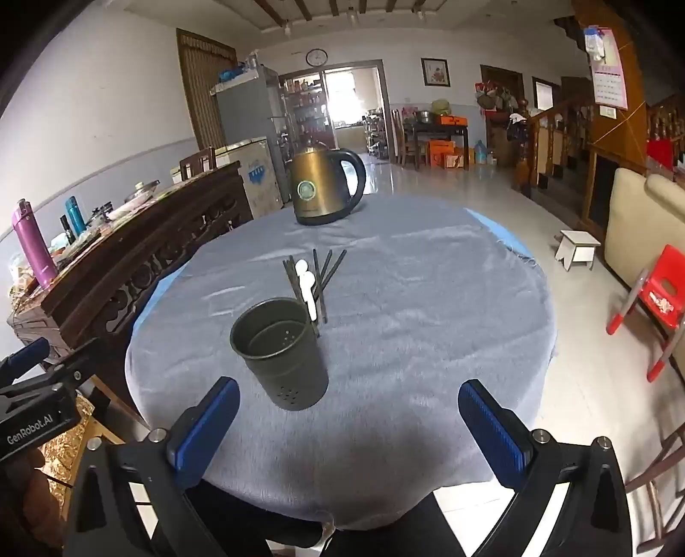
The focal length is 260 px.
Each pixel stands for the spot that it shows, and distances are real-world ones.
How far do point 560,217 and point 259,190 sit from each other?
3.10 m

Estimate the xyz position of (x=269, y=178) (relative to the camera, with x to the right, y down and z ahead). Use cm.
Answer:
(-73.7, -117.3, 223.5)

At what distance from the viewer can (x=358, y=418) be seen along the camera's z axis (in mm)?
244

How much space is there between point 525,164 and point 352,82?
121.50 inches

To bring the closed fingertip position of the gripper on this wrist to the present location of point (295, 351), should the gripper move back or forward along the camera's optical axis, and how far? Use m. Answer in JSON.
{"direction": "forward", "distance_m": 0.087}

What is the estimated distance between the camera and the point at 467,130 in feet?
11.55

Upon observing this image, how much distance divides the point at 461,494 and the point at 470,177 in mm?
4070

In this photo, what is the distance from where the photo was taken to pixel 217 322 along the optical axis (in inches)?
15.27

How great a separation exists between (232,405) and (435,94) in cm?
497.3

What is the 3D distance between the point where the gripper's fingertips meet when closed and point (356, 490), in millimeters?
133

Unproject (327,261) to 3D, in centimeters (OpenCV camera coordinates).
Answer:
(-4.0, -8.3, 53.0)

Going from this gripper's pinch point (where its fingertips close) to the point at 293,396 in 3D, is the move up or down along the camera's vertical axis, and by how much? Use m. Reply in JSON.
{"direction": "down", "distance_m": 0.054}

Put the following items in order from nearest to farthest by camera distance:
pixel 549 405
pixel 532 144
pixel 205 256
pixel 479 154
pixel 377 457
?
pixel 377 457
pixel 205 256
pixel 549 405
pixel 532 144
pixel 479 154

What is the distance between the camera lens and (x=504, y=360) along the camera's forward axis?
0.28 metres

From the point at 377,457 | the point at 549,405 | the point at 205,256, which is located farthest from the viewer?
the point at 549,405

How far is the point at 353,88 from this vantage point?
3363mm

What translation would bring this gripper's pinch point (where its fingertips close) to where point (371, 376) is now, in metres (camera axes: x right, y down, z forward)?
(0.026, 0.047, 0.159)

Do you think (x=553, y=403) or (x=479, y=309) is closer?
(x=479, y=309)

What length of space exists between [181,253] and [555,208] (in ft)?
11.22

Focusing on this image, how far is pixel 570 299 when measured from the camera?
124.3cm

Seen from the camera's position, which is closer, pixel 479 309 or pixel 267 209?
pixel 479 309

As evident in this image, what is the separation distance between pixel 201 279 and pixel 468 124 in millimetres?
4884

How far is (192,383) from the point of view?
0.28 meters

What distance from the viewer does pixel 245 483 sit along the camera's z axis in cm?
18.4

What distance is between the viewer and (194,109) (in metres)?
1.64

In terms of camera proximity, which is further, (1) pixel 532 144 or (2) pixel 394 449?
(1) pixel 532 144

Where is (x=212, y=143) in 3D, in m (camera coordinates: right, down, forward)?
(-1.375, -1.615, 2.068)
